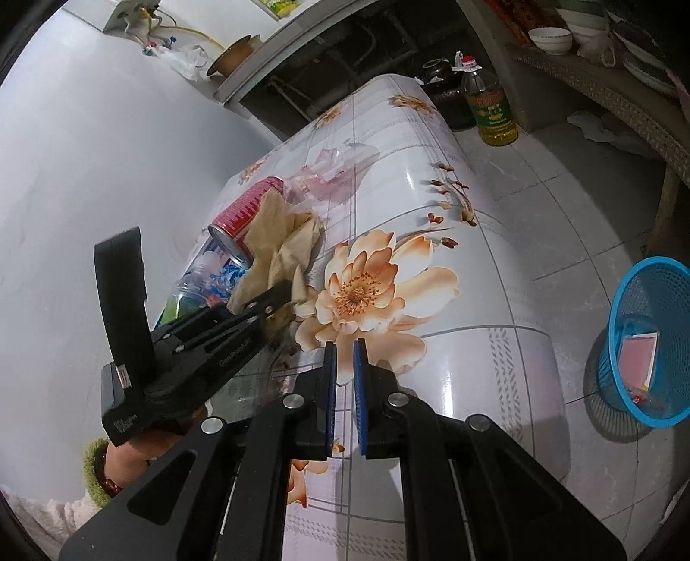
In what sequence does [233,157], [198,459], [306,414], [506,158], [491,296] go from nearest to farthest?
[198,459]
[306,414]
[491,296]
[506,158]
[233,157]

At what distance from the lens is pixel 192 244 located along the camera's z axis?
633 millimetres

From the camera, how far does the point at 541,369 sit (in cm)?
10.9

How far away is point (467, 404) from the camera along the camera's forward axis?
104 mm

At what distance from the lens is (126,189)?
0.49 meters

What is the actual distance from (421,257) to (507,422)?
10.8cm

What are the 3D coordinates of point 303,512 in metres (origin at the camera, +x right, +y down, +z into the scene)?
(-0.023, 0.138, 0.116)

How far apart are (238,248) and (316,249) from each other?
0.253 ft

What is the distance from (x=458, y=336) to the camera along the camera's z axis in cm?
12.3

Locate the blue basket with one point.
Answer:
(647, 341)

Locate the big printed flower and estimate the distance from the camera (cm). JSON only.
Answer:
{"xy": [367, 289], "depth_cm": 17.5}

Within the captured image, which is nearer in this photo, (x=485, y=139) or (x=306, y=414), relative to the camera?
(x=306, y=414)

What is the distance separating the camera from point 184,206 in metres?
0.64

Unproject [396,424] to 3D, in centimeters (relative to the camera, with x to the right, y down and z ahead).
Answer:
(1.6, 4.2, 7.1)

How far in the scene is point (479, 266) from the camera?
142mm

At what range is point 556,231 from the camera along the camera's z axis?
1.662 ft

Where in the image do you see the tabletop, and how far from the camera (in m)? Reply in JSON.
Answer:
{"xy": [474, 302], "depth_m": 0.130}

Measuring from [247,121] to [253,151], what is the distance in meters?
0.18

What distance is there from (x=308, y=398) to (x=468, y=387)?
0.08 m

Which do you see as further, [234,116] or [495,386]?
[234,116]
